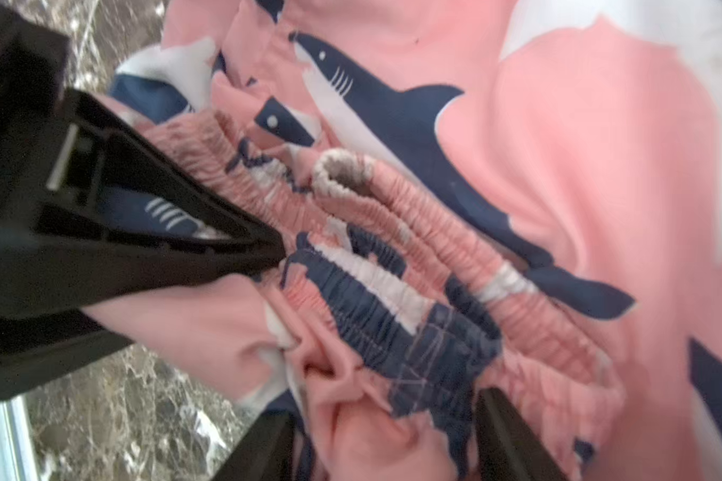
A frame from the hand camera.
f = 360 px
how far up or down should you move the gripper, in its own frame, to line up on the fabric seen at column 612, row 63? Measure in cm. Count up as positive.
Answer:
+7.6
Need the left-right offset of the fabric seen at column 612, row 63 wrt the fingertips. Measure in cm. Positive means right.
Answer:
+6.6
What is the projected distance from the fingertips to the fabric seen at column 612, row 63 along the approach direction? Measure in cm.
Answer:
5.0
